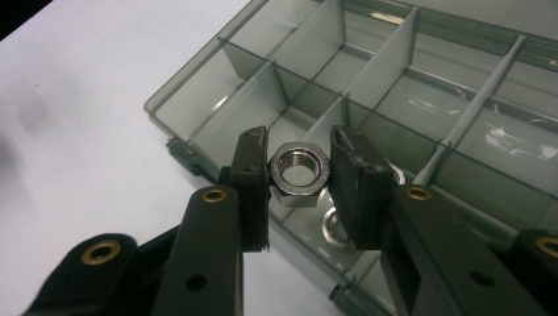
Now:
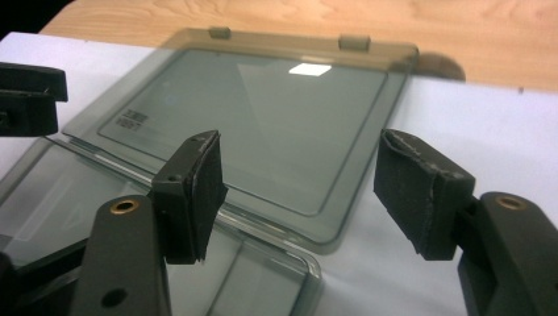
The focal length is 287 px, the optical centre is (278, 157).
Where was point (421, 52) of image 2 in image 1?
out of view
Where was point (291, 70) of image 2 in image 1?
out of view
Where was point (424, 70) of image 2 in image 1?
out of view
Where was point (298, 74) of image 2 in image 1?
out of view
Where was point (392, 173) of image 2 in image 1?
on the gripper
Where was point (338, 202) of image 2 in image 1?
out of view
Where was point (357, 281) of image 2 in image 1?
out of view
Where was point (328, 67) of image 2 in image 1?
out of view
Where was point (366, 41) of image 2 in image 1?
out of view
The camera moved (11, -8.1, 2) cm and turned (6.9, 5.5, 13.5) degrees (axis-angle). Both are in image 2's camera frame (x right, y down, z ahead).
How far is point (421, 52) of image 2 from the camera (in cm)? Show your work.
Same point in image 1: out of view, so can't triangulate
Depth by eye: about 20.5 cm
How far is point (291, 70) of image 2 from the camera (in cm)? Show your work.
Same point in image 1: out of view, so can't triangulate
Depth by eye: about 20.5 cm
